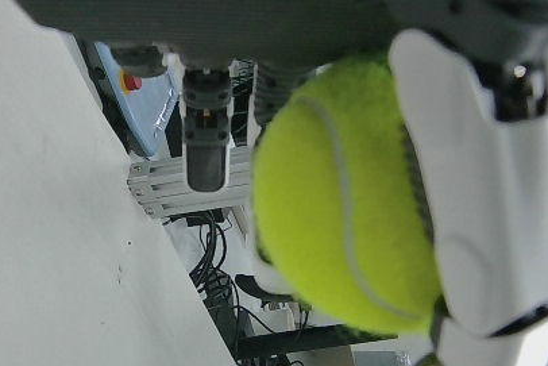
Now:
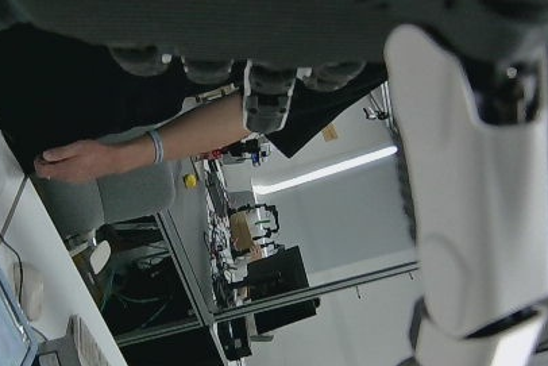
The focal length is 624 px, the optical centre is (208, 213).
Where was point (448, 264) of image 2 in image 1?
on the gripper
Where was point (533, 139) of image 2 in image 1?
moved
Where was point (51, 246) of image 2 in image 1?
out of view
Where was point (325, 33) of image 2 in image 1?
on the gripper
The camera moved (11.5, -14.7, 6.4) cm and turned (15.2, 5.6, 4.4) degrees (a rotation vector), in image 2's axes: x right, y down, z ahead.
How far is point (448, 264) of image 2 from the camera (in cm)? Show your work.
Same point in image 1: it moves with the camera, so can't triangulate
Depth ≈ 9.4 cm
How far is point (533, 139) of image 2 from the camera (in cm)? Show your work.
Same point in image 1: it moved, so can't triangulate
Depth ≈ 8.1 cm
